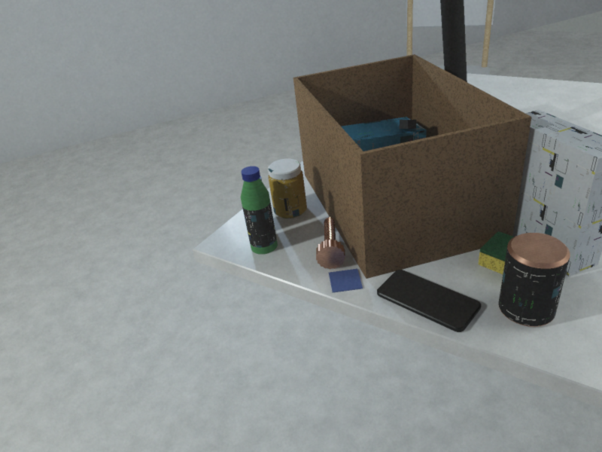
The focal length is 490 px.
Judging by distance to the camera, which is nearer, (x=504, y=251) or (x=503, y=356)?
(x=503, y=356)

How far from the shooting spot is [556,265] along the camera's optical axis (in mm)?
608

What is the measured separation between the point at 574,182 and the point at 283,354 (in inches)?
47.42

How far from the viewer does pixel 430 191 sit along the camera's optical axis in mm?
730

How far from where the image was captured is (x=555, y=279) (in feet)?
2.037

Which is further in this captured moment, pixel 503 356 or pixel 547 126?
pixel 547 126

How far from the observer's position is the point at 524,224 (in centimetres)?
79.9

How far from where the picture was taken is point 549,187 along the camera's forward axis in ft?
2.381

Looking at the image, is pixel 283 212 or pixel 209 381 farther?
pixel 209 381

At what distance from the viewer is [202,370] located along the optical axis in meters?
1.667

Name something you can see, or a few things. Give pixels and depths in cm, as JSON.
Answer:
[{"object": "bolt", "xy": [329, 248], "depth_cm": 79.4}, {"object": "tile", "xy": [345, 280], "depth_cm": 78.8}, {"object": "bottle", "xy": [257, 212], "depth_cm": 82.4}, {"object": "can", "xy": [533, 279], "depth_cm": 62.3}]

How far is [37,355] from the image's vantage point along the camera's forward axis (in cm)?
180.6

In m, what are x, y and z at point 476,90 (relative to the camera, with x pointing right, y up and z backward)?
(0.290, 0.224, -0.814)

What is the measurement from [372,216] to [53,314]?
5.640ft

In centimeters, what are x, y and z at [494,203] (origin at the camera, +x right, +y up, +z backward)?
(30.4, 3.6, -77.4)

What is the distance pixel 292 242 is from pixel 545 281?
0.425m

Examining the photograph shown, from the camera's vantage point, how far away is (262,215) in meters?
0.830

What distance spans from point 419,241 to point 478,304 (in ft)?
0.434
